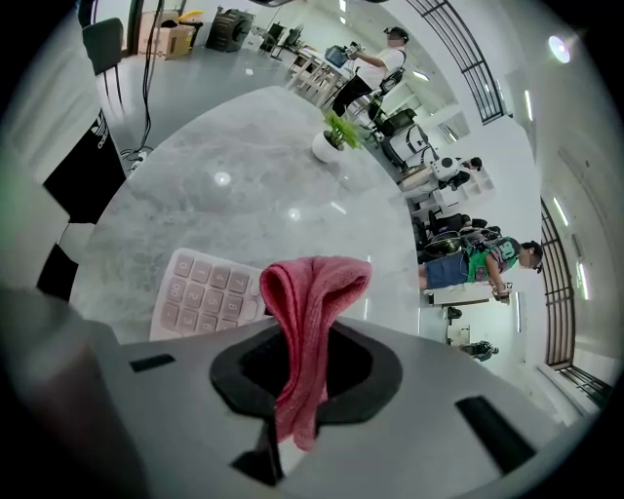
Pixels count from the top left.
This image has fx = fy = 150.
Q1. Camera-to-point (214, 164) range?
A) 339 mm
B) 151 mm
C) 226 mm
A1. B) 151 mm

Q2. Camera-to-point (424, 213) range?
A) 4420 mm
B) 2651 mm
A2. B) 2651 mm

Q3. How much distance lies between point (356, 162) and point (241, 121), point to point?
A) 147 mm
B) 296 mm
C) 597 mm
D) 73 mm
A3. B) 296 mm

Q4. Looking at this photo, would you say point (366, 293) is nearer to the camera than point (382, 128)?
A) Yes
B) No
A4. A) Yes

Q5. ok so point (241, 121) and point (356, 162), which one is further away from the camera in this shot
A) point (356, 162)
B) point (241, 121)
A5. A) point (356, 162)

